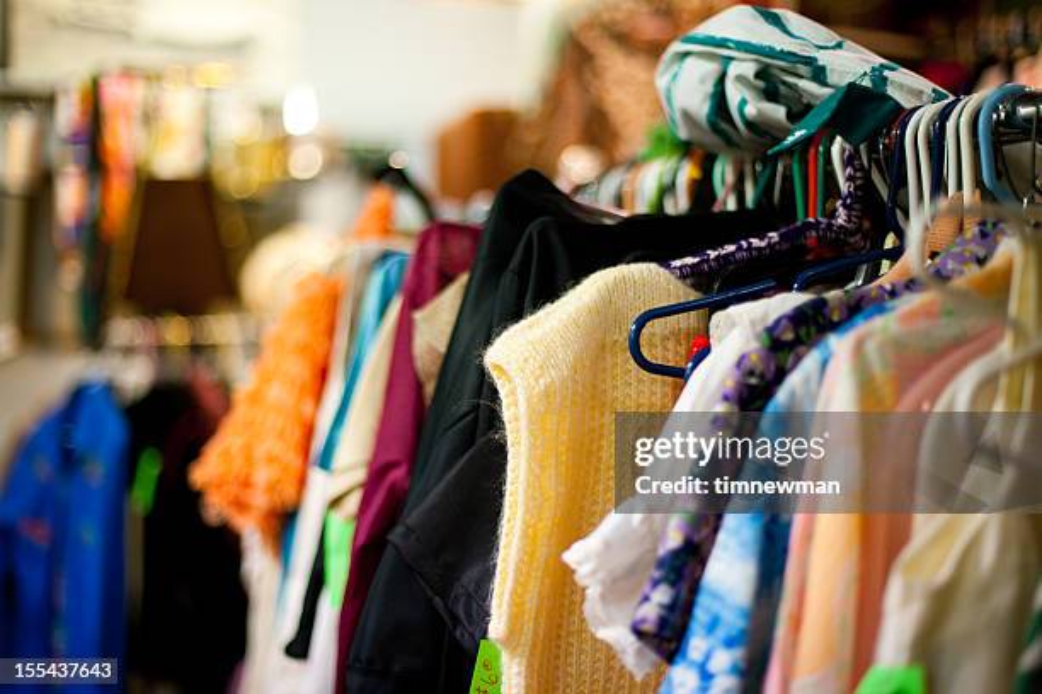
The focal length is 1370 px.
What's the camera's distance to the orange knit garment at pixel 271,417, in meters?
1.900 meters
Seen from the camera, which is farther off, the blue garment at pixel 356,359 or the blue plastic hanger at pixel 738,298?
The blue garment
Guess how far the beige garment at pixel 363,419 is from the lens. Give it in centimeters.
168.5 centimeters
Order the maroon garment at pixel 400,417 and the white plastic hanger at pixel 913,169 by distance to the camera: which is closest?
The white plastic hanger
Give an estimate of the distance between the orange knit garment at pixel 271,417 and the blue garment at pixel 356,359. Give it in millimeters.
186 millimeters
